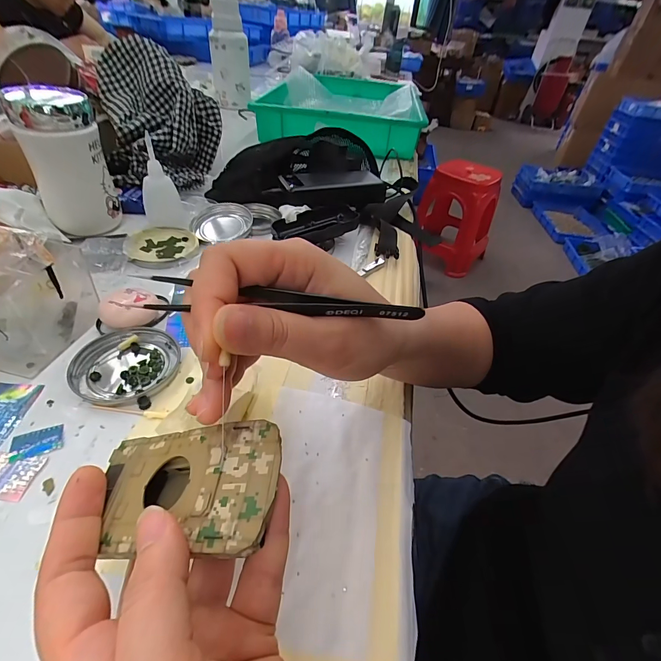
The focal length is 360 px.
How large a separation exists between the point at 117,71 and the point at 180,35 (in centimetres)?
147.0

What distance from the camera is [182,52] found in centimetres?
171.3

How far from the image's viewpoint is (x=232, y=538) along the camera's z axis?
0.406 feet

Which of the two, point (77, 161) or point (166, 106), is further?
point (166, 106)

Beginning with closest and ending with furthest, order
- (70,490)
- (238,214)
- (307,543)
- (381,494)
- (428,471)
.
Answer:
(70,490), (307,543), (381,494), (238,214), (428,471)

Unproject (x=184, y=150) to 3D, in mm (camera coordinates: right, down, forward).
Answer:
(-220, -272, 536)

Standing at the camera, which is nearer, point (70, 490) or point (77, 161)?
point (70, 490)

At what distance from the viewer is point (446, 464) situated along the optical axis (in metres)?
1.118

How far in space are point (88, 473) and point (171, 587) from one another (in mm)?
76

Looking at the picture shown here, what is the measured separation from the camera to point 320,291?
0.537 ft

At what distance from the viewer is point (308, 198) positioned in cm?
49.5

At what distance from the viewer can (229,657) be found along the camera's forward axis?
126mm

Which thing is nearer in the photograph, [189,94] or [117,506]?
[117,506]

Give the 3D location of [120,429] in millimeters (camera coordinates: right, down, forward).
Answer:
(-149, 70, 252)

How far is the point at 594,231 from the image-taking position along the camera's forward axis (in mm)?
2293

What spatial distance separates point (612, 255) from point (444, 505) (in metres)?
2.341

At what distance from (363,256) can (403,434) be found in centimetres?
25.3

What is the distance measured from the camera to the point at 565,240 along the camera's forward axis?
222.4 cm

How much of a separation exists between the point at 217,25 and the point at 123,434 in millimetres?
1030

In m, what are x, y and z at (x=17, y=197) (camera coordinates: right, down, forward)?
(-0.353, -0.150, 0.400)

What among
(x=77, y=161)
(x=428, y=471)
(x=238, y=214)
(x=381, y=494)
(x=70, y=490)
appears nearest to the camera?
(x=70, y=490)

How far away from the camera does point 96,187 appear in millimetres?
407

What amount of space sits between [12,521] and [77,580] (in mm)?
119
